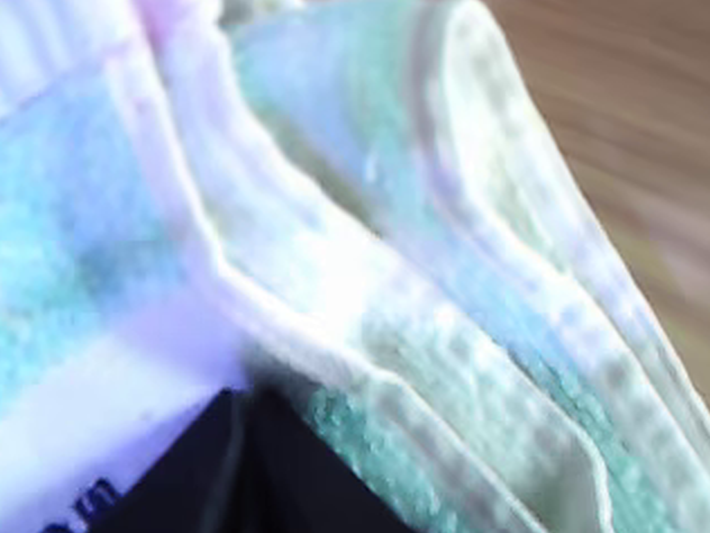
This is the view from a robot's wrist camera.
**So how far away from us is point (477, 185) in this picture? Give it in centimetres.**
About 12.7 centimetres

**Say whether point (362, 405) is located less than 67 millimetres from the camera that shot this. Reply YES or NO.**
NO

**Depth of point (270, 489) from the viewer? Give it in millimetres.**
About 108 millimetres

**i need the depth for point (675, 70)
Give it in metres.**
About 0.137 metres

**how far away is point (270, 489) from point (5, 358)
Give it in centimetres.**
About 3.9 centimetres

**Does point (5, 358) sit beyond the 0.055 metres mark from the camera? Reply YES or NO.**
YES

